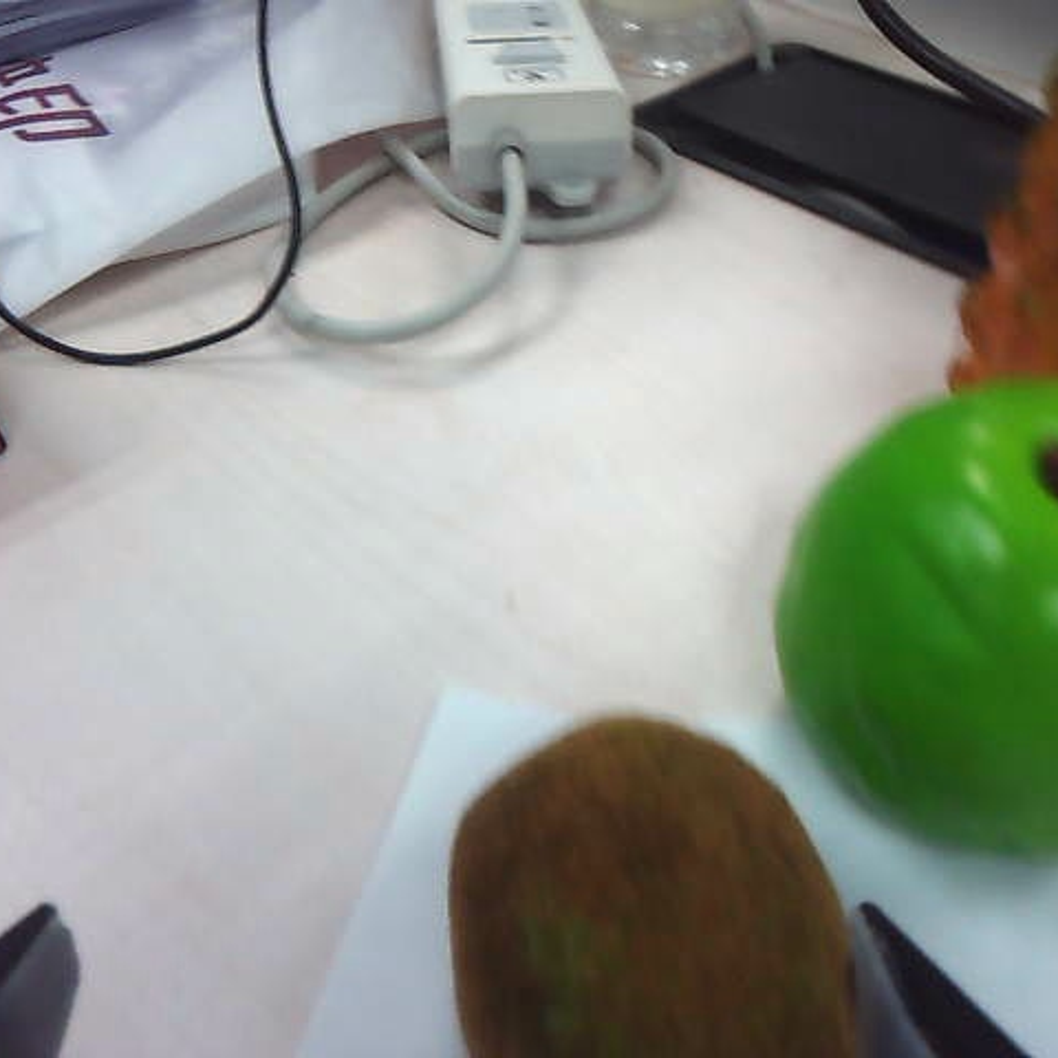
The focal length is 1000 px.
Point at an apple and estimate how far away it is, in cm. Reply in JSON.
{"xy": [1012, 620], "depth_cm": 14.5}
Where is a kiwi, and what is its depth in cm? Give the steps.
Location: (649, 904)
Endpoints: (448, 887), (834, 887)
Apparent size = 834 - 448 = 386 px
Actual size ≈ 5.3 cm
Distance from the camera = focal length × actual size / apparent size = 1000 × 5.3 / 386 = 13.7 cm
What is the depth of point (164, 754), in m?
0.20
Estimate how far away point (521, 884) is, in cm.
13.1
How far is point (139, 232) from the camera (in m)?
0.30
